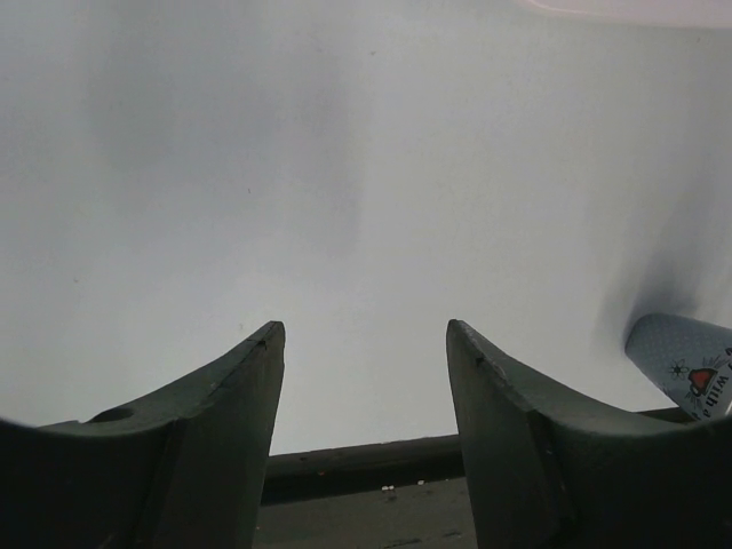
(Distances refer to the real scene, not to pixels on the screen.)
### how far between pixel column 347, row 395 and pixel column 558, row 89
Around 22.3 cm.

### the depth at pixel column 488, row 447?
10.0 cm, roughly.

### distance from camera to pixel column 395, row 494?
Somewhere near 33.4 cm.

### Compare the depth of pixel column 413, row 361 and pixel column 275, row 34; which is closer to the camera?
Pixel column 275, row 34 is nearer.

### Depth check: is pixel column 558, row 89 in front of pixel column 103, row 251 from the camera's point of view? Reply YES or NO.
NO.

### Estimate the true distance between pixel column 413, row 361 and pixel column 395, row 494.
It comes to 11.5 cm.

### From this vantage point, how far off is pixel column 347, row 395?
Approximately 28.9 cm.

